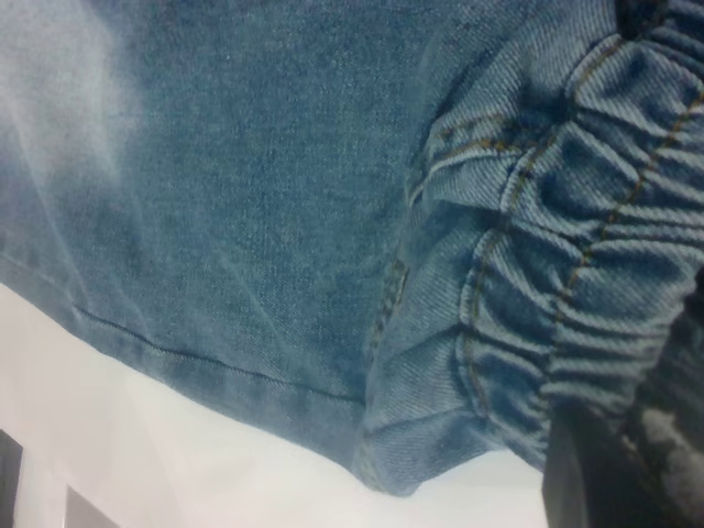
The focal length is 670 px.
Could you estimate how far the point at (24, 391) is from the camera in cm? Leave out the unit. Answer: 40.5
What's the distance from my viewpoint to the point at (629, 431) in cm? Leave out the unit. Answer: 10.9
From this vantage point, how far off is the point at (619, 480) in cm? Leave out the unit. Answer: 9.5
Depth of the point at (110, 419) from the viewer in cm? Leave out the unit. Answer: 35.7
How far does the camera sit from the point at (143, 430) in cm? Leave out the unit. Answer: 34.1
